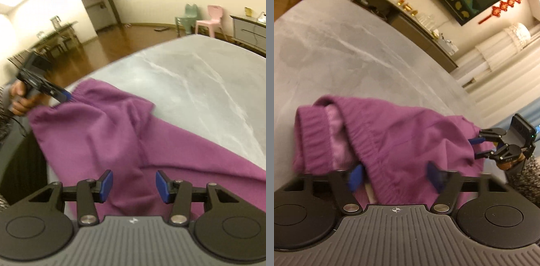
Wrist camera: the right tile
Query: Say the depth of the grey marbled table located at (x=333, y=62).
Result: 211 millimetres
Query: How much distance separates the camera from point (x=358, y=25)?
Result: 336 millimetres
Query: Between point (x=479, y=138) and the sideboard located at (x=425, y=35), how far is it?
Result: 1666 millimetres
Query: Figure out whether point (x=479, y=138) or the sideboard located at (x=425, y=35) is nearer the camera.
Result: point (x=479, y=138)
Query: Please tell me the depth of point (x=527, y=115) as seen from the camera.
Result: 1782 millimetres
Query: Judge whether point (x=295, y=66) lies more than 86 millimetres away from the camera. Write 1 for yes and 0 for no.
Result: 1
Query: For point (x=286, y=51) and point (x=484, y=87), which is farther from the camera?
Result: point (x=484, y=87)
